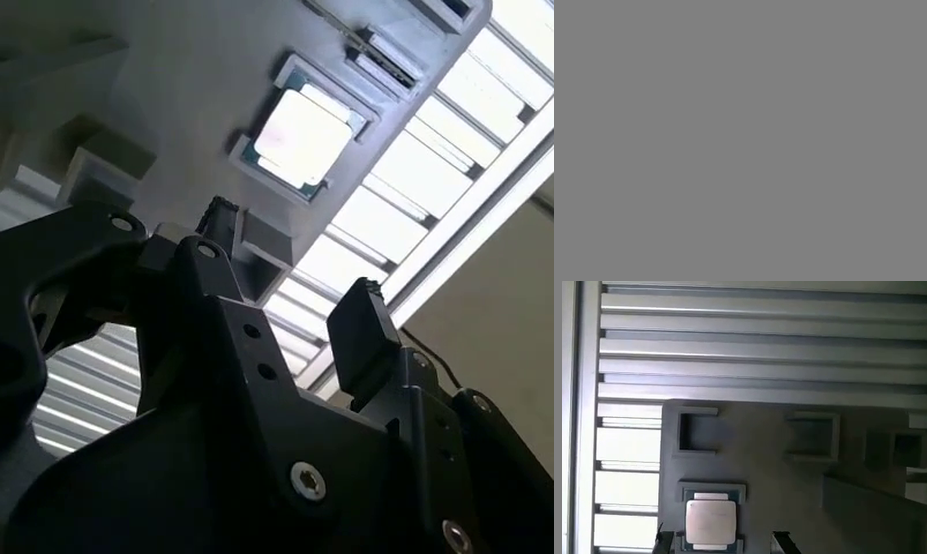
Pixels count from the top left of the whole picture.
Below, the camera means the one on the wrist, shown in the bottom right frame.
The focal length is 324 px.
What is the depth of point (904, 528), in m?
0.155
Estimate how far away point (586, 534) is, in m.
0.295
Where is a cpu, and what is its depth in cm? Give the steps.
Location: (710, 523)
Edges: (710, 493), (710, 551)
Size in the image = 551 − 493 = 58 px
Physical size ≈ 5.0 cm
Distance = focal length × physical size ÷ size in the image = 324 × 5.0 ÷ 58 = 27.9 cm
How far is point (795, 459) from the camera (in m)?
0.247
